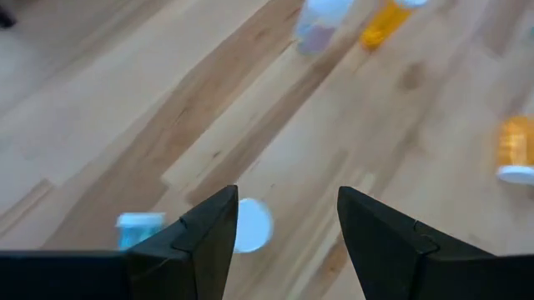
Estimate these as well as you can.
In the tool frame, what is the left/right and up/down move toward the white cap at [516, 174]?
You'd move 8.3 inches to the right and 1.8 inches down.
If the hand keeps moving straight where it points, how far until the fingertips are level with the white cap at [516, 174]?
4.8 inches or so.
